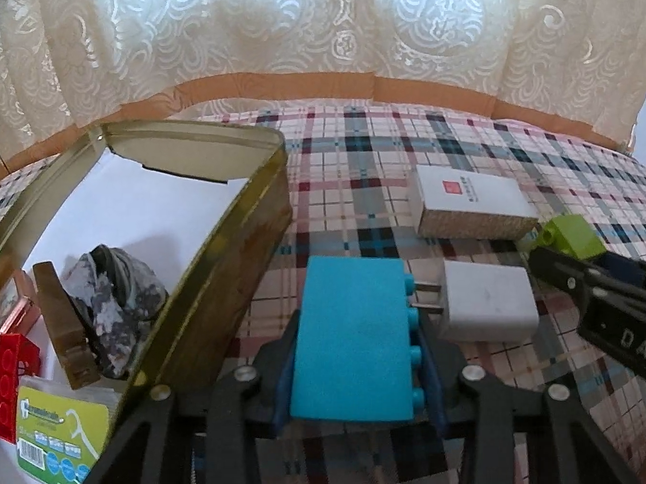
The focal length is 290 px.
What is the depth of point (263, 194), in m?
0.12
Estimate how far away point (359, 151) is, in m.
0.23
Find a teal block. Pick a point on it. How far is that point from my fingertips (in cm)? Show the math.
Where the fingertips would meet: pixel (359, 320), depth: about 13.1 cm
Teal block: pixel (352, 371), depth: about 8.6 cm
Forward = object depth - fingertip depth = 8.6 - 13.1 = -4.5 cm
Right of the fingertips: about -0.2 cm
Down from the fingertips: about 0.5 cm
Total distance = sqrt(forward^2 + right^2 + down^2) = sqrt((-4.5)^2 + (-0.2)^2 + 0.5^2) = 4.5 cm
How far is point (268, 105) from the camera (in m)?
0.27
